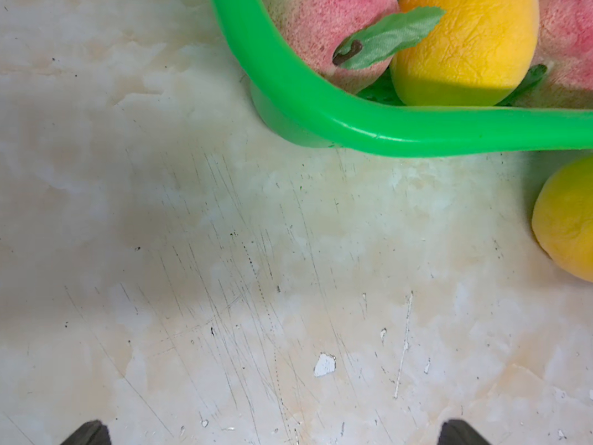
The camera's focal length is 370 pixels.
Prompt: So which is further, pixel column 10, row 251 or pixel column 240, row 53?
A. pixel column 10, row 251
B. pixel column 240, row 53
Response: A.

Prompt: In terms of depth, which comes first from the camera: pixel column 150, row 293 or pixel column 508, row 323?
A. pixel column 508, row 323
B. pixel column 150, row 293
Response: B.

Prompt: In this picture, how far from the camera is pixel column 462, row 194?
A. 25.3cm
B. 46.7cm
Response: A.

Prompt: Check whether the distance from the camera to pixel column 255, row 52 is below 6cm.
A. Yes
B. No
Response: B.

